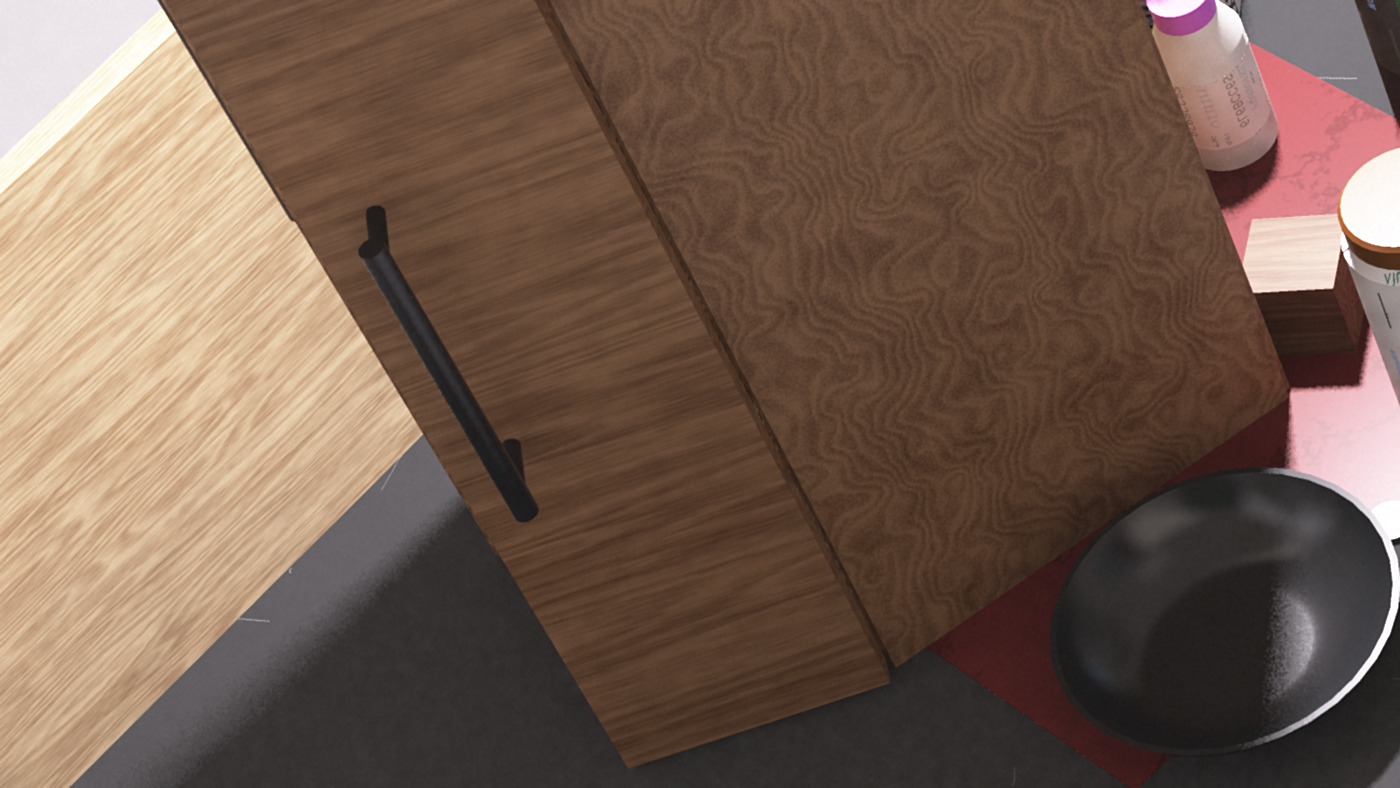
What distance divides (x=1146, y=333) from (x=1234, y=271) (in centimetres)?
4.8

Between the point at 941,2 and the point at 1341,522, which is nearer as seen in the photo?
the point at 941,2

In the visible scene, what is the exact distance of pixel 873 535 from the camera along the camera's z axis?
2002 mm

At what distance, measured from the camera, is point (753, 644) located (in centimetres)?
201.8

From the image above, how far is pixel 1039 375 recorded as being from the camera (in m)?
2.00

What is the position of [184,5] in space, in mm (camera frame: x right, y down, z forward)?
(-193, -145, 1723)

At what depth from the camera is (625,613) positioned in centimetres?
199.3

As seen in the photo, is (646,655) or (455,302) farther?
(646,655)

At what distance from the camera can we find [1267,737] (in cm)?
191.8

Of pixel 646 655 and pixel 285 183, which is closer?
pixel 285 183

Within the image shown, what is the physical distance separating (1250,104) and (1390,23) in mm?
88

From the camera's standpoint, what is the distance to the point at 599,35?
1777 mm

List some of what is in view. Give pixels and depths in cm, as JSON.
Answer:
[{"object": "bowl", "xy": [1224, 612], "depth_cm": 200.6}]

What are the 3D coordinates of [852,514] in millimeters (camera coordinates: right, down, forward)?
(66, 52, 1989)

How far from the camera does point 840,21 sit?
1.83 metres

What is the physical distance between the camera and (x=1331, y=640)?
1.98m

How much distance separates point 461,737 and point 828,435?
27.2 centimetres

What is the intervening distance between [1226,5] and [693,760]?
18.32 inches
